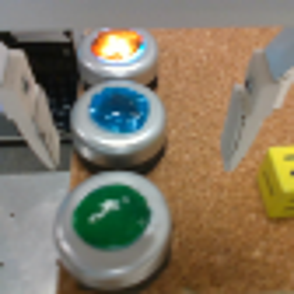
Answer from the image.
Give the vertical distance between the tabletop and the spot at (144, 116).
4.1 cm
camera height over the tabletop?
22.9 cm
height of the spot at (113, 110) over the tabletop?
4.5 cm
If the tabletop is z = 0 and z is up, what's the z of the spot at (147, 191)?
3.3 cm
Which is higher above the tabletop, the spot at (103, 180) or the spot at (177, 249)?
the spot at (103, 180)
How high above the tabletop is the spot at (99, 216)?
4.7 cm
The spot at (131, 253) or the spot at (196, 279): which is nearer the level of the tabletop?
the spot at (196, 279)
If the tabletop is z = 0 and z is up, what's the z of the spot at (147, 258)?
2.9 cm
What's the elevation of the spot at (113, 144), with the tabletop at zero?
3.7 cm
